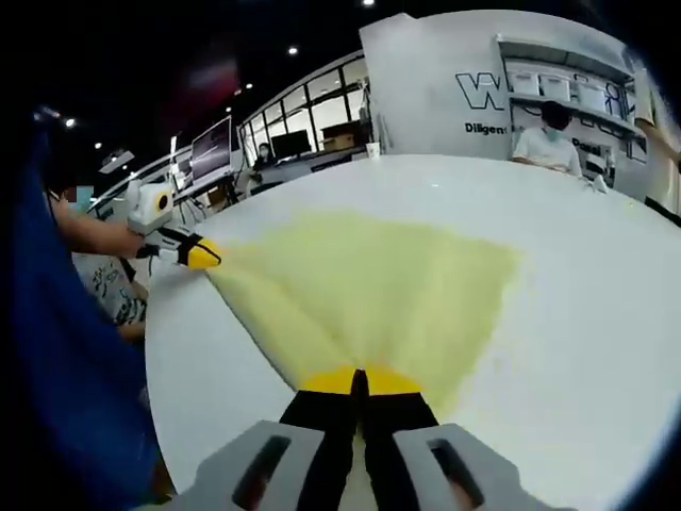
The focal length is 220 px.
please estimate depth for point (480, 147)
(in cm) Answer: 203.3 centimeters
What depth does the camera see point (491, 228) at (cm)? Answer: 25.3 centimeters
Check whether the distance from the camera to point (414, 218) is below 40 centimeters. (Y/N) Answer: Y
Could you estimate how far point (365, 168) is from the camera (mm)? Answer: 798 millimeters
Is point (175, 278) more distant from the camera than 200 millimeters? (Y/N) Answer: Y
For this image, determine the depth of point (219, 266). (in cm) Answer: 28.8 centimeters
